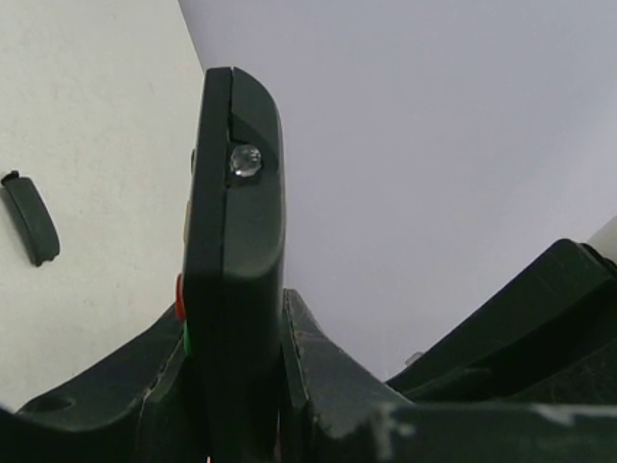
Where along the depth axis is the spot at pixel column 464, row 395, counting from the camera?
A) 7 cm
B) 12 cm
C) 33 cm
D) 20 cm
D
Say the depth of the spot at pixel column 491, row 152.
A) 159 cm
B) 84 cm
B
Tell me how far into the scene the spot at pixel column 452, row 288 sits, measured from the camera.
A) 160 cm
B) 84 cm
B
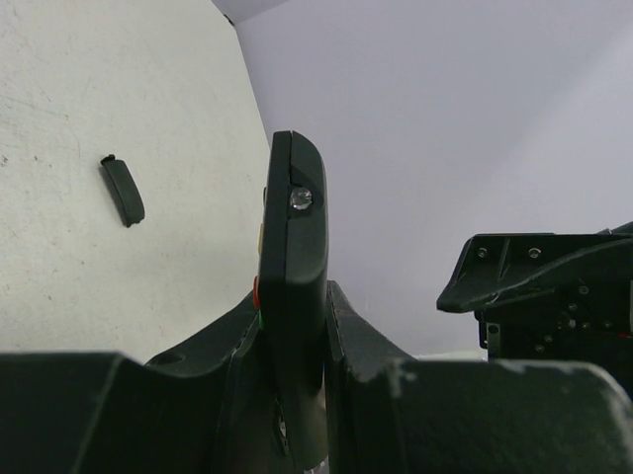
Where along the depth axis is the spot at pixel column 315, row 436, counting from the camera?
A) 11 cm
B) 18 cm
A
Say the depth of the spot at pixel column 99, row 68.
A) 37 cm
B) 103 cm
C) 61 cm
A
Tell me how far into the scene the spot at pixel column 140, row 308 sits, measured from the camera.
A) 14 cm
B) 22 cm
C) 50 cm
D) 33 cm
D
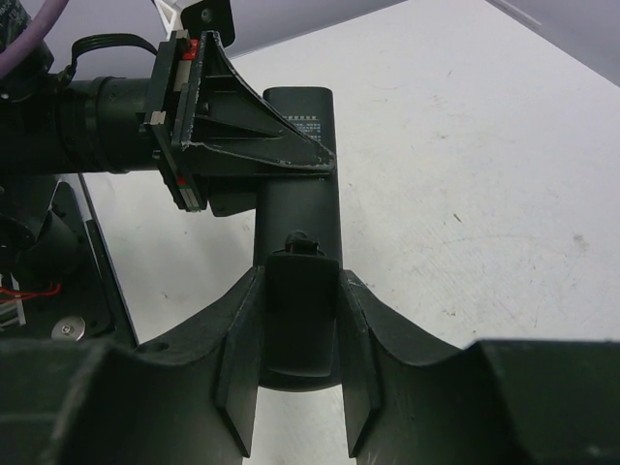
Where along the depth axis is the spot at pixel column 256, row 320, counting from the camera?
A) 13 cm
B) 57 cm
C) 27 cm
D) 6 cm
A
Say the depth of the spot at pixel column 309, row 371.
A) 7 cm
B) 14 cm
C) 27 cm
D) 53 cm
B
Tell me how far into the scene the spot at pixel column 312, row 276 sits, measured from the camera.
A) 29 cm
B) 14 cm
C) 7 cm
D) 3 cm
B
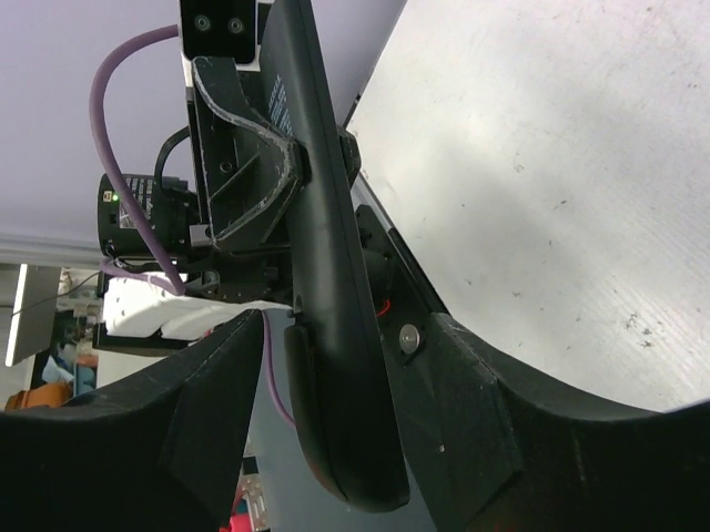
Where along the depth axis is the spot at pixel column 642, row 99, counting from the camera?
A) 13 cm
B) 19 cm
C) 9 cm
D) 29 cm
D
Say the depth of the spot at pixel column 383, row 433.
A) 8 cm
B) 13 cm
B
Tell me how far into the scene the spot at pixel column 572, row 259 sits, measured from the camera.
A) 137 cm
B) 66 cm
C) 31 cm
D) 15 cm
C
